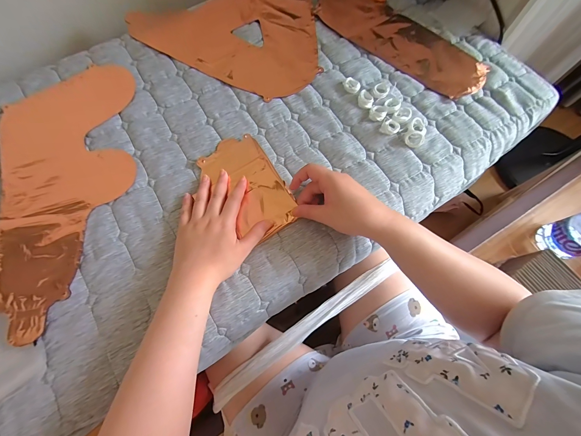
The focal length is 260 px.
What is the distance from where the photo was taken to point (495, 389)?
20.2 centimetres

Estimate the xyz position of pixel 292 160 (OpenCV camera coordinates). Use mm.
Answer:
(2, -95, 429)

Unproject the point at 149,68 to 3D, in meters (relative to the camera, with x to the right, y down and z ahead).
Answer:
(-0.263, -0.280, 0.488)

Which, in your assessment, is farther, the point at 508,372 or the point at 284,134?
the point at 284,134

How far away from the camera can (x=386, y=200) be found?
40.1 cm

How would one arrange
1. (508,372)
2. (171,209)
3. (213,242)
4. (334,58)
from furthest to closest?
1. (334,58)
2. (171,209)
3. (213,242)
4. (508,372)

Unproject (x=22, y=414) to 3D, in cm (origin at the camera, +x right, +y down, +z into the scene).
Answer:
(-30.8, 22.7, 30.1)

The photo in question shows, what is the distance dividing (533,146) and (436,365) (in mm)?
1491

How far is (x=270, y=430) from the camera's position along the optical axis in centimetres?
45.8

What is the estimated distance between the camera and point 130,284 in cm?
35.6

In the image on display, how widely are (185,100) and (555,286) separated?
82.8 centimetres

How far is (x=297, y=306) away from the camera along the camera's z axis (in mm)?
1037

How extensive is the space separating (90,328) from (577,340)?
0.519m

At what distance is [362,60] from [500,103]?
25.3 centimetres

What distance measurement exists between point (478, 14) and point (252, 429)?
2.904 ft

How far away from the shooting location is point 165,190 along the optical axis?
40.9 centimetres

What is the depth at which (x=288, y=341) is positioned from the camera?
1.733 feet

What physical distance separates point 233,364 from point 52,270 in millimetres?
351

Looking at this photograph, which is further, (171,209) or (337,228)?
(171,209)

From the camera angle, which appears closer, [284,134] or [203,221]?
[203,221]

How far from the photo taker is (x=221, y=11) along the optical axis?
533 mm

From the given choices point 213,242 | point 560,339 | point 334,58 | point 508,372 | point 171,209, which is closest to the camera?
point 508,372

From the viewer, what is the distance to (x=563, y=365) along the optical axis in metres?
0.220
